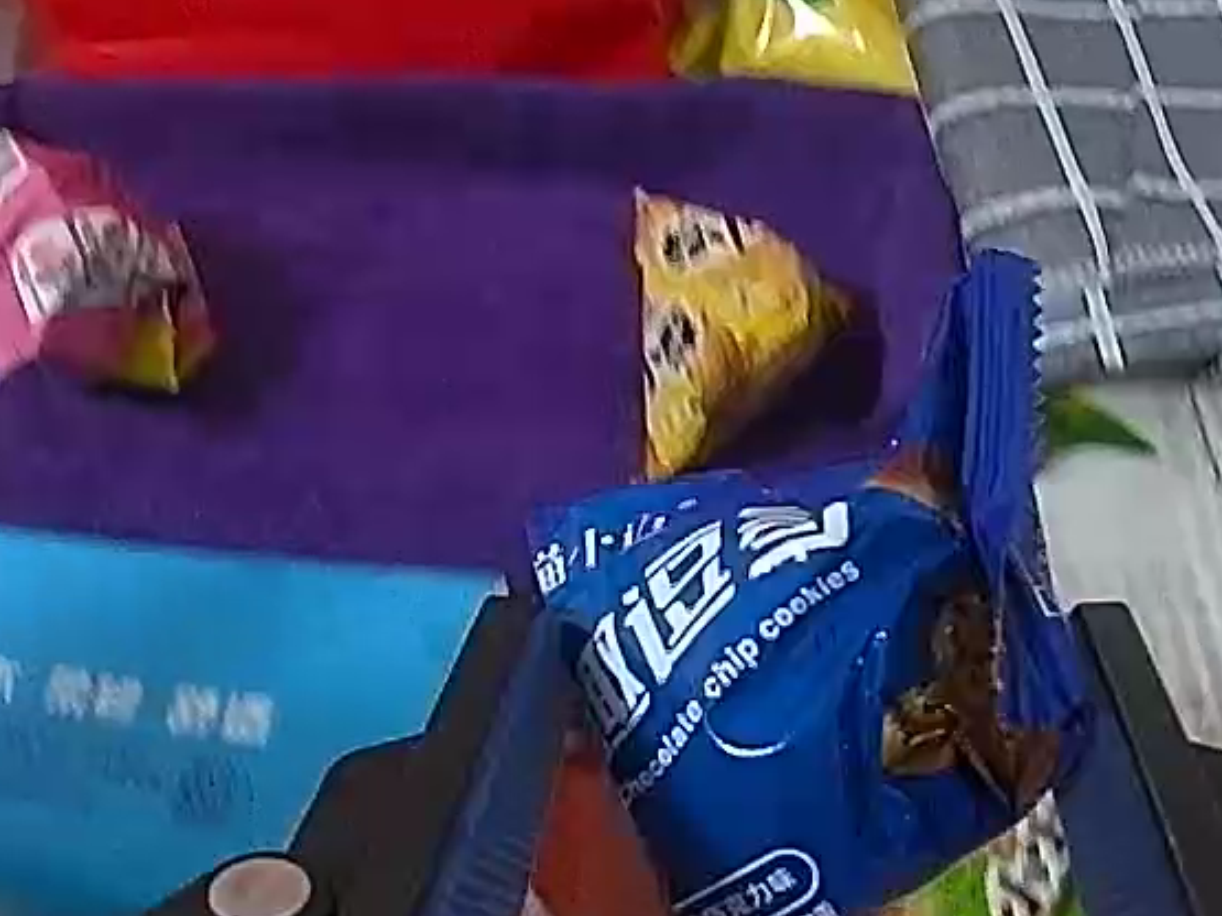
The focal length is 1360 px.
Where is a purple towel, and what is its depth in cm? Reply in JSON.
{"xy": [423, 315], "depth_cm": 39.3}
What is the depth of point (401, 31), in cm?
42.6
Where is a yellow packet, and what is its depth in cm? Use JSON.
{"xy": [723, 326], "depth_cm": 33.3}
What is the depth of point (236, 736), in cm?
22.4
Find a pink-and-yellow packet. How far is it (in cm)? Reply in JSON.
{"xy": [71, 293], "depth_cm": 30.7}
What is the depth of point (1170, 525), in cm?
34.7
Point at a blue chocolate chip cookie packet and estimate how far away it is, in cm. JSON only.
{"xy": [813, 690], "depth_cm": 11.0}
